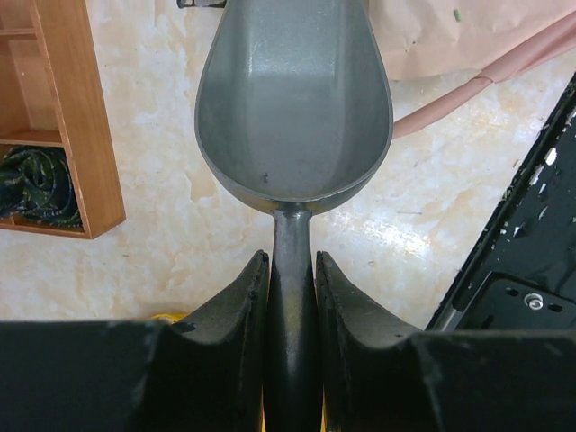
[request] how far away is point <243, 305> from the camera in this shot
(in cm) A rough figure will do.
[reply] 9 centimeters
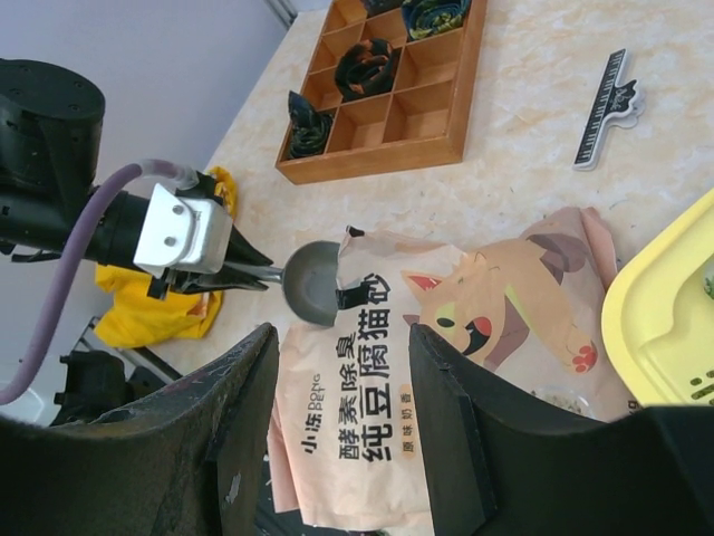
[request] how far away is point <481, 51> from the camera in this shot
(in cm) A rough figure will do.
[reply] 58 centimeters
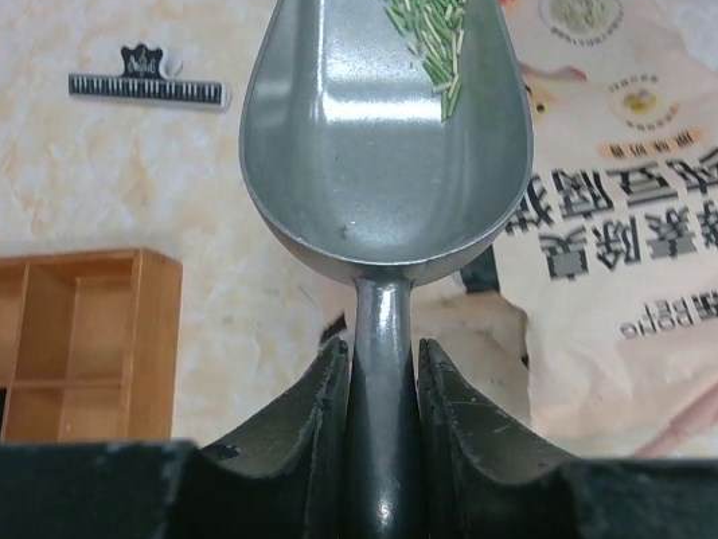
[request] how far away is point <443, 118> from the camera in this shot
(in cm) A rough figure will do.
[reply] 18 centimeters
